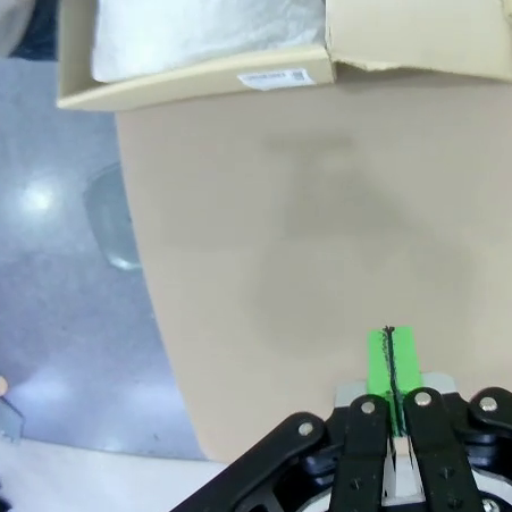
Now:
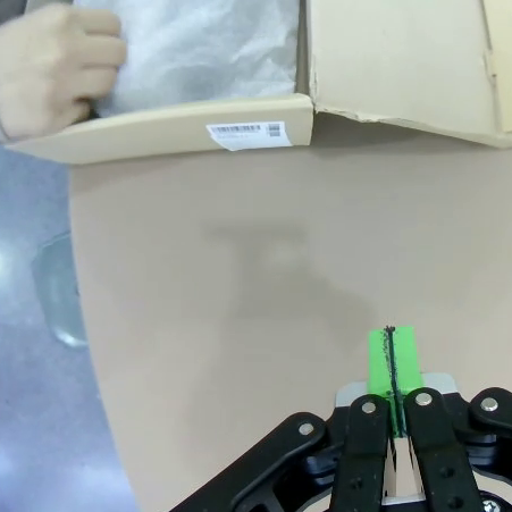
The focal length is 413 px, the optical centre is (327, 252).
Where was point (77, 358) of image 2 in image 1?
[131, 280]
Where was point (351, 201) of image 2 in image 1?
[374, 132]
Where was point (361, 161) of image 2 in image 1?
[383, 95]
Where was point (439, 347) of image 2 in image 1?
[456, 266]
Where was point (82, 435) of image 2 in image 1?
[136, 354]
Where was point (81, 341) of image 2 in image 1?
[134, 264]
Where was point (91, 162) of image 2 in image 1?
[138, 107]
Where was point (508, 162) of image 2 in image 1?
out of view
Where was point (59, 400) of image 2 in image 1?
[114, 322]
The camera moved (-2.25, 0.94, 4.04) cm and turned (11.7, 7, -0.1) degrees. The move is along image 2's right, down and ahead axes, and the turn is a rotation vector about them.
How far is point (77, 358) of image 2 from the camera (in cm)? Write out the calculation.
Same point in image 1: (131, 280)
Lens distortion: too large to triangulate
Depth by eye ≈ 122.0 cm
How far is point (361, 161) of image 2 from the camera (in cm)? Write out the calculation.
Same point in image 1: (383, 95)
Lens distortion: too large to triangulate
Depth by eye ≈ 34.6 cm
